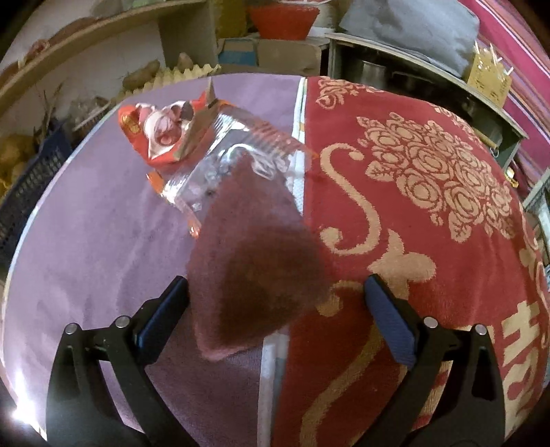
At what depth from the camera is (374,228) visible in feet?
0.425

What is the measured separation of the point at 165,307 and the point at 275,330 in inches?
2.16

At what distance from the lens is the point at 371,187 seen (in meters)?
0.151

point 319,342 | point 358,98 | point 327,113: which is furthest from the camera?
point 358,98

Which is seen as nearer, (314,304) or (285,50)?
(314,304)

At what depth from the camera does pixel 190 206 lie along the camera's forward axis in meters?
0.106

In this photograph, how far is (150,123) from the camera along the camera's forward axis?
0.363 ft

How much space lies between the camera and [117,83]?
450 millimetres

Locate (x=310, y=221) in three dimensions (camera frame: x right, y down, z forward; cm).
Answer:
(2.2, 0.2, 13.4)

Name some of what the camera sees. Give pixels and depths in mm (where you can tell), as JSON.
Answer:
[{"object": "purple cloth", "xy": [86, 241]}, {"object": "red wrapper", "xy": [155, 131], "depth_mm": 113}, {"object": "clear plastic tray", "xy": [227, 165]}]

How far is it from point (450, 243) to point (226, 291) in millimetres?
159

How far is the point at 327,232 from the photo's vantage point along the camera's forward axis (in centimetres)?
12.9

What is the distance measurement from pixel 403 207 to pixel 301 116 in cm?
14.2

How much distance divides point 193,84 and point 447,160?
1.236 ft

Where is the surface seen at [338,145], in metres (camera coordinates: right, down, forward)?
(0.058, -0.067, 0.181)

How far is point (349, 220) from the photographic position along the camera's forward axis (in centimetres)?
13.4

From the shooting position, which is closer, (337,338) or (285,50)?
(337,338)

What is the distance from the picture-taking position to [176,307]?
0.090 meters
